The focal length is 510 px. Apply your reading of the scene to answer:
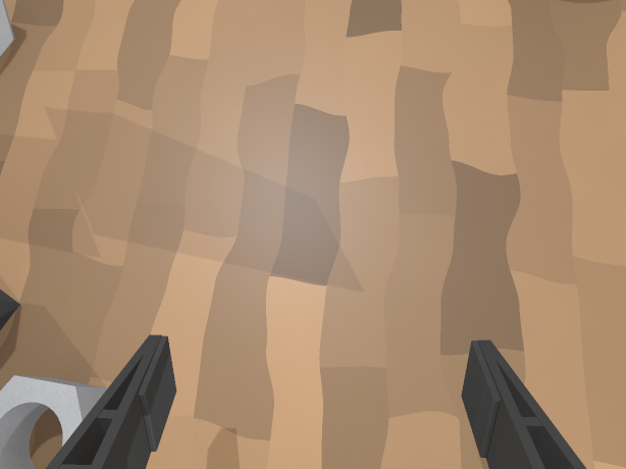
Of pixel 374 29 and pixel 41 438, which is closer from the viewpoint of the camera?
pixel 41 438

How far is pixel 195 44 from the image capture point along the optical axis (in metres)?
0.189

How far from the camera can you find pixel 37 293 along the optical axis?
166 mm

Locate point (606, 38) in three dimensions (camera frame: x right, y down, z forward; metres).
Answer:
(0.097, -0.065, 0.169)

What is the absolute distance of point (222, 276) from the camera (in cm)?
16.0

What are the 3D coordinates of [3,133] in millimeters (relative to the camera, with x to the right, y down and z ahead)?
(-114, -37, 188)

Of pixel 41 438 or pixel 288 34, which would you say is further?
pixel 288 34

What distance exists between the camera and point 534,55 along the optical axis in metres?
0.171

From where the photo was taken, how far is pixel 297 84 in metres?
0.178

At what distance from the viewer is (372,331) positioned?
0.150 metres

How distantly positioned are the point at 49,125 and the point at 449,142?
0.465 feet

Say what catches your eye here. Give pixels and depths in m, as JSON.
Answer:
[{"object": "nut", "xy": [13, 427], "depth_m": 0.145}]

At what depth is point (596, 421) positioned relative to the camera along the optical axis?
0.446 feet

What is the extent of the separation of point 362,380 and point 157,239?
7.8 cm

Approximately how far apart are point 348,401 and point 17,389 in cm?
9.0

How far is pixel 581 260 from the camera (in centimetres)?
14.9

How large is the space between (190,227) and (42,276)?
0.051 metres
